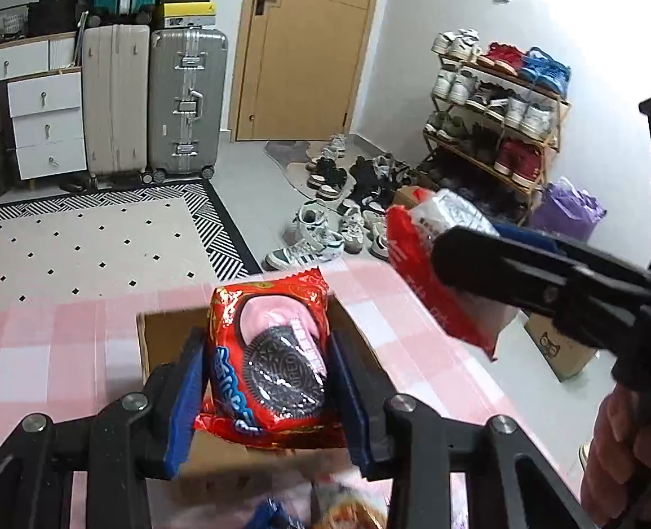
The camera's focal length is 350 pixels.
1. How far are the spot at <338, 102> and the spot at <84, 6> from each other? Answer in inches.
approximately 74.5 inches
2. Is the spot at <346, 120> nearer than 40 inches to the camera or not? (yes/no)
no
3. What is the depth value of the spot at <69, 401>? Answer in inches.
approximately 10.3 inches
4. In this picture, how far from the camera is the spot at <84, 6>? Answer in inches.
approximately 34.0 inches
